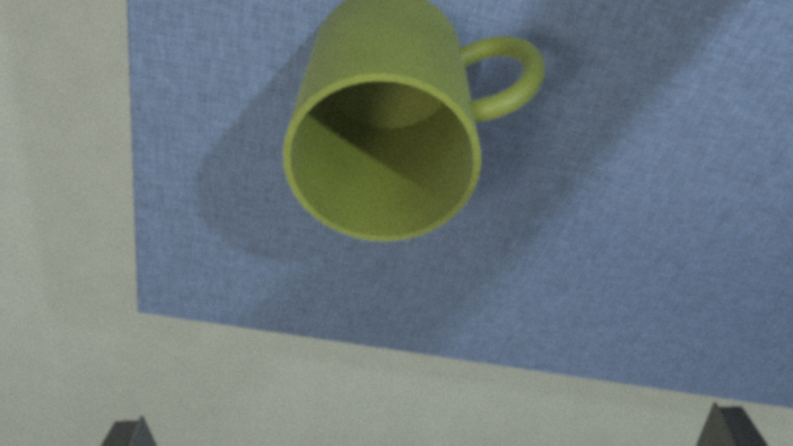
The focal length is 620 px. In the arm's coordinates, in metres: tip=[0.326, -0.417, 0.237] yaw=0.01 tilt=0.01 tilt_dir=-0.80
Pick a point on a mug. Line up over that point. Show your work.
Mug: at (393, 130)
Going straight down, the gripper lands at: (416, 85)
Offset right in the image ≈ -0.014 m
Offset up in the image ≈ -0.075 m
Image right, in the arm's axes = (cos(yaw), sin(yaw)) = (cos(0.01), sin(0.01)) = (1.000, 0.010)
Image up, in the arm's axes = (-sin(yaw), cos(yaw)) = (-0.010, 1.000)
Move = offset right × image right + offset up × image up = -0.014 × (1.000, 0.010) + (-0.075) × (-0.010, 1.000) = (-0.013, -0.075) m
Target = tip + move = (0.326, -0.417) + (-0.013, -0.075) = (0.313, -0.492) m
Distance to move = √((-0.013)² + (-0.075)²) = 0.076 m
Already lined up (within 0.02 m)? 0.076 ≥ 0.02, so no
